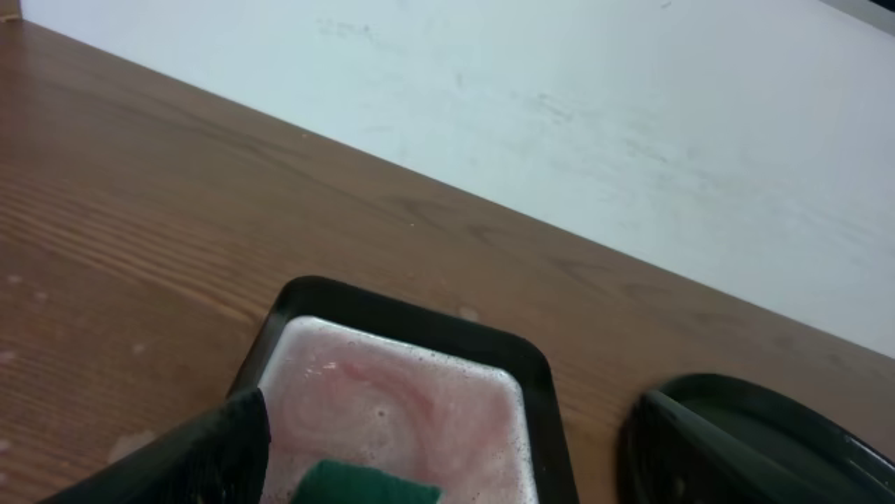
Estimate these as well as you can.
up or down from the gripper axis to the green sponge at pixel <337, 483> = Down.
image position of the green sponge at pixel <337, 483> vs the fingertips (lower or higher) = Lower.
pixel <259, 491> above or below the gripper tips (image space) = Below.
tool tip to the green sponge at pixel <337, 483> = 14.2 centimetres.
